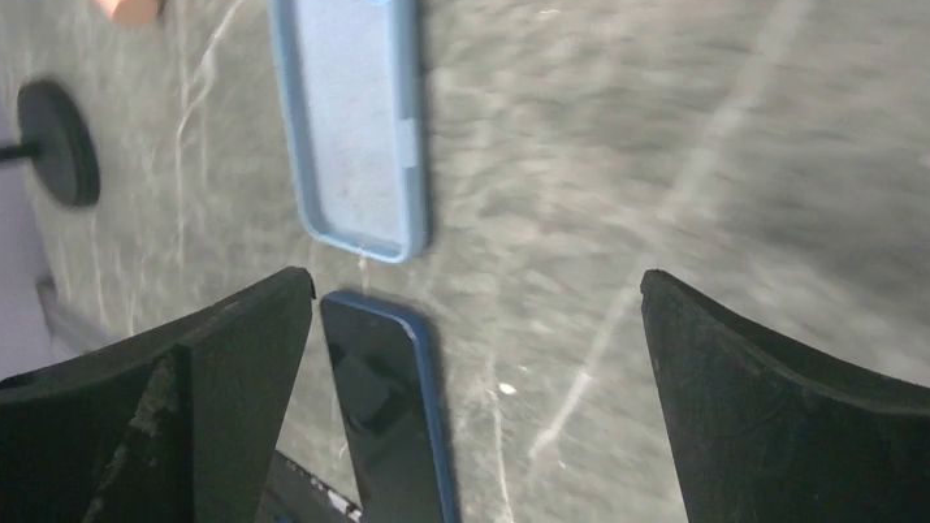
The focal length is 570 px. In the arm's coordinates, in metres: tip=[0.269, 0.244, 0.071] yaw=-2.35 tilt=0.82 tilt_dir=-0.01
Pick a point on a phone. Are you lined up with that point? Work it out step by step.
Phone: at (376, 333)
Going straight down, the gripper lands at: (586, 218)
Error right in the picture ≈ -0.100 m
Error up in the picture ≈ -0.075 m
Picture right, in the arm's axes = (cos(yaw), sin(yaw)) = (cos(-2.35), sin(-2.35)) = (-0.703, -0.711)
Picture up, in the arm's axes = (-sin(yaw), cos(yaw)) = (0.711, -0.703)
Move = error right × picture right + error up × picture up = -0.100 × (-0.703, -0.711) + (-0.075) × (0.711, -0.703) = (0.017, 0.124) m
New position = tip + move = (0.269, 0.244) + (0.017, 0.124) = (0.286, 0.368) m
Distance to move = √(0.017² + 0.124²) = 0.125 m
Lined up (within 0.02 m)? 0.125 ≥ 0.02, so no
